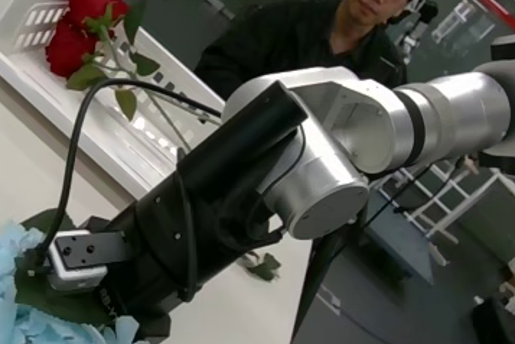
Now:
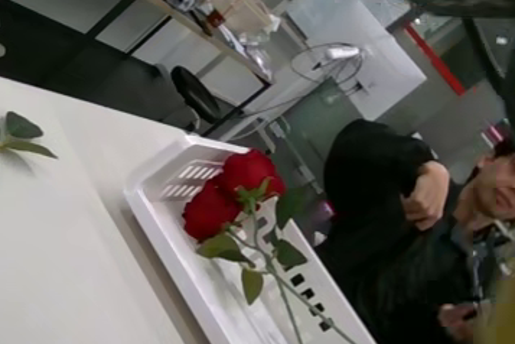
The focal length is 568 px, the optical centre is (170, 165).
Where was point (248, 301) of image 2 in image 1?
[128, 118]
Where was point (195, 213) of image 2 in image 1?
[56, 53]
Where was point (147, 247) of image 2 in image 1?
[16, 94]
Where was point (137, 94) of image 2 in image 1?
out of view
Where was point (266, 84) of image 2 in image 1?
out of view
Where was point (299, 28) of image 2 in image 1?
out of view
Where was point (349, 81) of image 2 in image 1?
out of view
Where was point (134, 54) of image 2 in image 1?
out of view
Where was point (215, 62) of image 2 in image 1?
out of view
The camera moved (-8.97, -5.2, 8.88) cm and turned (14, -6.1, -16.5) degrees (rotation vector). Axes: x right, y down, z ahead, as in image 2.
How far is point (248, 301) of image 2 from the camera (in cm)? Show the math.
Match in image 1: (128, 118)
Lens distortion: small
Corrected for the turn = (128, 118) rotated by (-14, 6.1, 16.5) degrees = (183, 254)
Parallax in x = 183 - 248 = -65 px
Pixels from centre = 183 - 170 = 13 px
Depth = (focal length * move right - pixels from centre * move ahead) / parallax = (568 * (-8.97) - 13 * 8.88) / (-65) = (-5094.96 - 115.44) / (-65) = -5210.4 / (-65) = 80.2 cm
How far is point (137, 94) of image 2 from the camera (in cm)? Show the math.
Match in image 1: out of view, so can't triangulate
Estimated depth ≈ 352.0 cm
